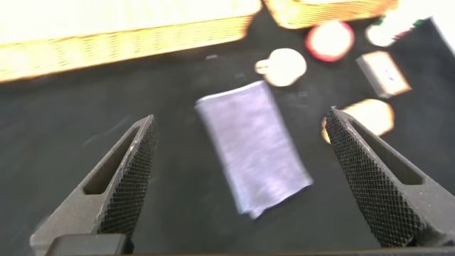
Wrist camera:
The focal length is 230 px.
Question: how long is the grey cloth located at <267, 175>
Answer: 7.0 inches

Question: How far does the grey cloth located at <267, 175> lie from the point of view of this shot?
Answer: 12.8 inches

